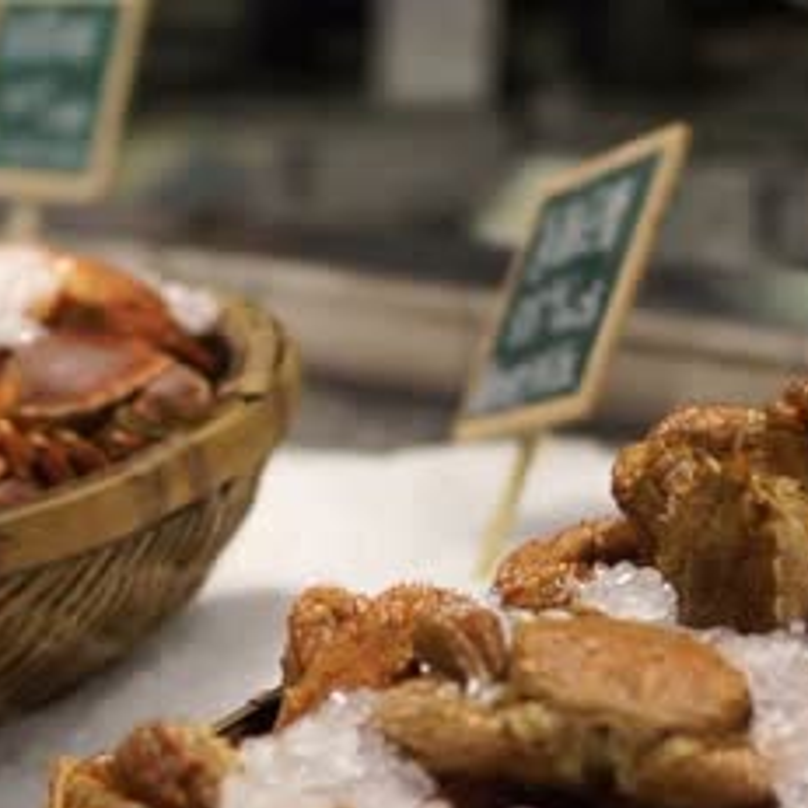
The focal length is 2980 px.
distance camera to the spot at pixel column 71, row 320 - 1.63 m
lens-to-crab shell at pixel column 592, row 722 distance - 1.11 m
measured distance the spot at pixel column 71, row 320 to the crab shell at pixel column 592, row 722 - 0.59 m
